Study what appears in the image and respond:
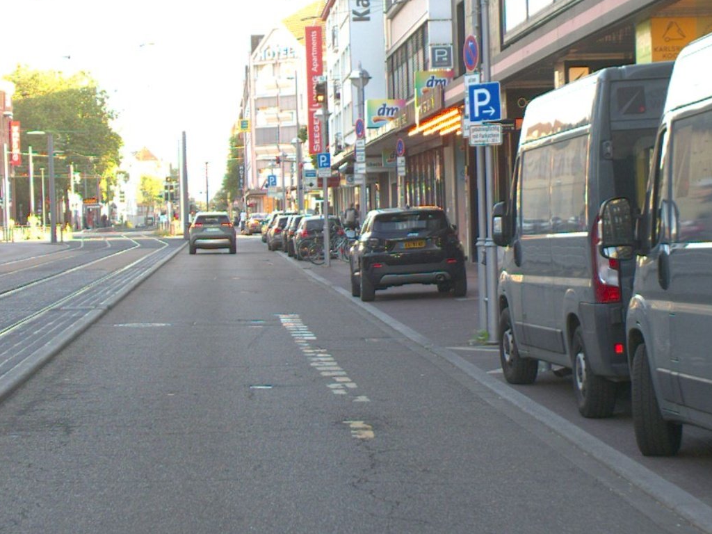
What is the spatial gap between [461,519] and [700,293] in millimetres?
2157

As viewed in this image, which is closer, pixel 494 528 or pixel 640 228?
pixel 494 528

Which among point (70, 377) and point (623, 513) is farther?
point (70, 377)

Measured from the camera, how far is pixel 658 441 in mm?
14235

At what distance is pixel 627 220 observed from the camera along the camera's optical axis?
14.0 meters

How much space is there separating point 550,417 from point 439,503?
5.24 m

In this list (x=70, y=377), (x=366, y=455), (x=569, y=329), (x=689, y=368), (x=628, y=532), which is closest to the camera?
(x=628, y=532)

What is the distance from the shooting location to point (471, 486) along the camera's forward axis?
43.6 feet

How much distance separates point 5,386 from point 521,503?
7865 mm

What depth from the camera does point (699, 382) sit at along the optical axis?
42.9 feet

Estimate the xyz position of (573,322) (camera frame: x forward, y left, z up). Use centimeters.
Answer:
(1819, -165, -42)

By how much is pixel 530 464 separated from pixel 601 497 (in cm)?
161

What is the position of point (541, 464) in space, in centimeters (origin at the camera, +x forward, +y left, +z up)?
(1441, -112, -118)

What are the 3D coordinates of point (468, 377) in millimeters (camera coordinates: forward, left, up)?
(21653, -1021, -990)

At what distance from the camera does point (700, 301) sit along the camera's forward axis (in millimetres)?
13087

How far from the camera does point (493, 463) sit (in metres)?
14.5

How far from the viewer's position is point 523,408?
60.2 feet

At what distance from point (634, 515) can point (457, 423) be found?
16.0ft

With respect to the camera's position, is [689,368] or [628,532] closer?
[628,532]

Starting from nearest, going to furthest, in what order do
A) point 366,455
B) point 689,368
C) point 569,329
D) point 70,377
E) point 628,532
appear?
point 628,532 → point 689,368 → point 366,455 → point 569,329 → point 70,377

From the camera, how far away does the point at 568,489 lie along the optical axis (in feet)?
43.2

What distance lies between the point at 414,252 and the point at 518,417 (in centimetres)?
2190

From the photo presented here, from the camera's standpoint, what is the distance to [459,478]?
1351 centimetres
